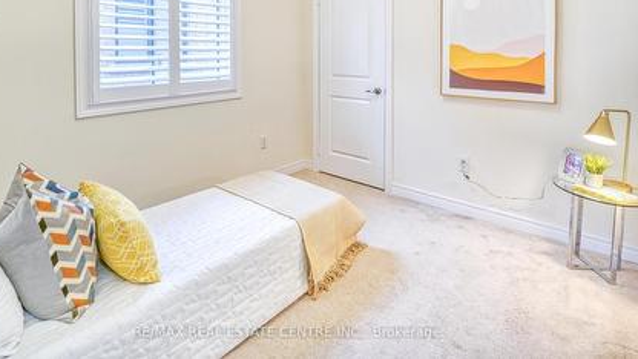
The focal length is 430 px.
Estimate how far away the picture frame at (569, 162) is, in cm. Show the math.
Edges: (571, 147), (571, 182)
Physical size ≈ 22.2 cm
Size in the image = 182 - 147 = 35 px
Distance from the camera = focal length * physical size / size in the image = 430 * 22.2 / 35 = 272.7 cm
